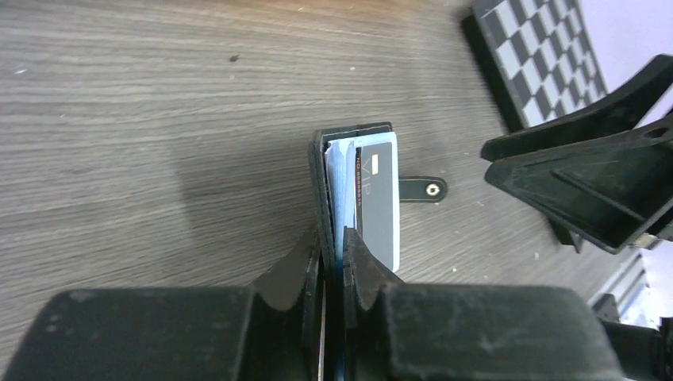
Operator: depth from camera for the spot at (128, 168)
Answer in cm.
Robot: 16.1
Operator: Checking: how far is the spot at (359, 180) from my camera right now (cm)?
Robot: 17.6
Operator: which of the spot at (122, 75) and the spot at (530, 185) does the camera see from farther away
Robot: spot at (530, 185)
